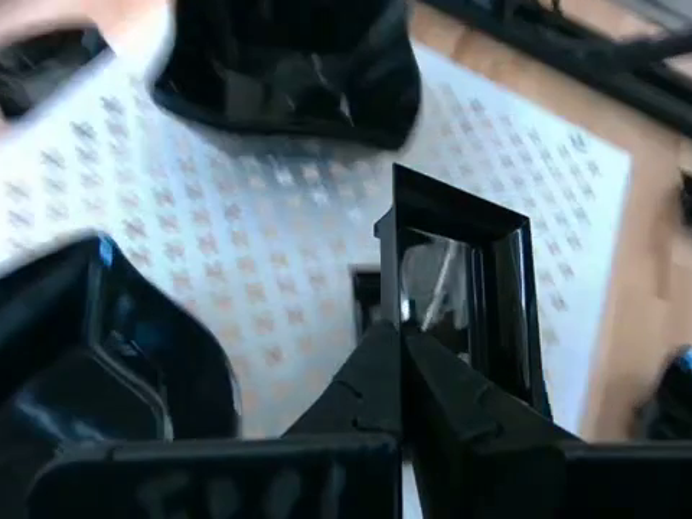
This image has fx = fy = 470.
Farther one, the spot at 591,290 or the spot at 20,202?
the spot at 591,290
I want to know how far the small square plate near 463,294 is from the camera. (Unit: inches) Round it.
about 5 inches
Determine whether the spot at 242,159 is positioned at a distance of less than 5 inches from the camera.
nope
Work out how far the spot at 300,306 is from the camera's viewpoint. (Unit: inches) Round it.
about 6 inches
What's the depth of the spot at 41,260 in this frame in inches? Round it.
about 5 inches
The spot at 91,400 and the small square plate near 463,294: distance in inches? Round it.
about 4 inches
